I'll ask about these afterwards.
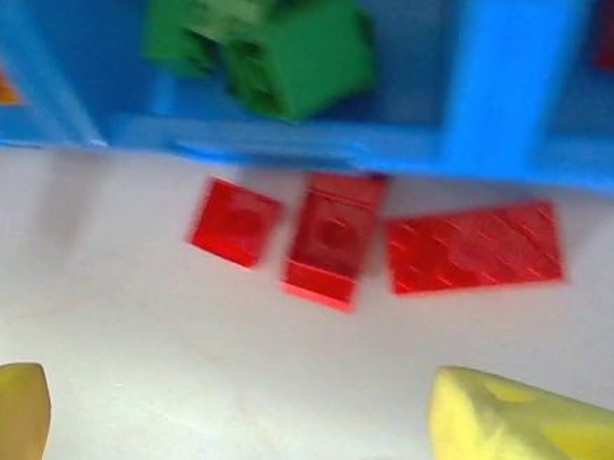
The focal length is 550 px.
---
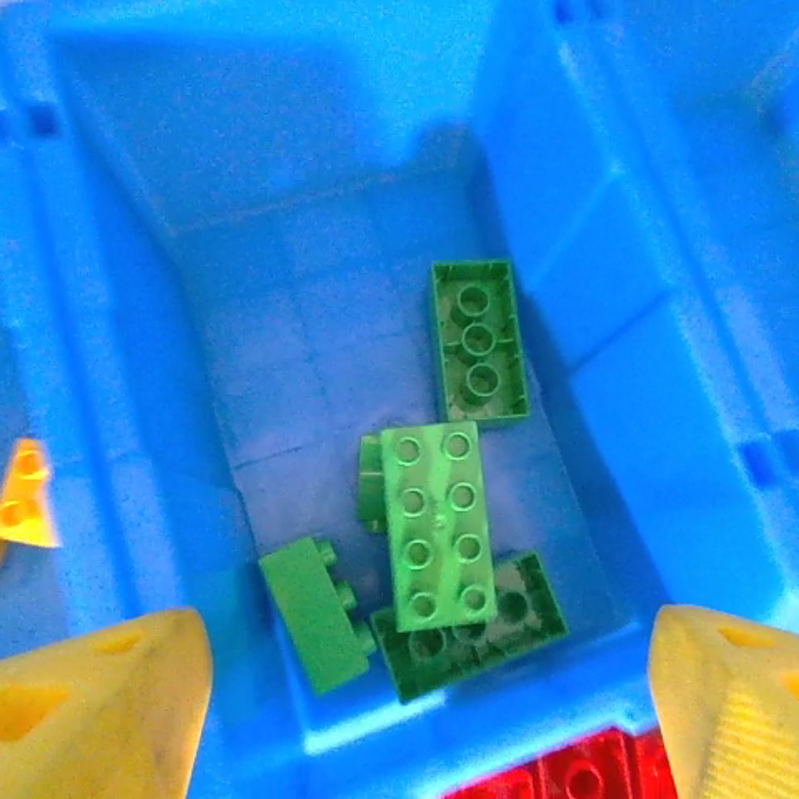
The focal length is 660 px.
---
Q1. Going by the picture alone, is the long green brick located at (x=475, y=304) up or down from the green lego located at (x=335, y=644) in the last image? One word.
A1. Up

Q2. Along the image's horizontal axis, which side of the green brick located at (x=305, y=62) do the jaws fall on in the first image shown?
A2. Left

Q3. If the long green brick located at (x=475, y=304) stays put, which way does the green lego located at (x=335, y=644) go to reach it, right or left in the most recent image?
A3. Right

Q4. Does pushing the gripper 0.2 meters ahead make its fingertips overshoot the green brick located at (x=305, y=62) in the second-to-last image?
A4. Yes

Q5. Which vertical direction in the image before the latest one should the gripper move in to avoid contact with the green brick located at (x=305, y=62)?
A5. Down

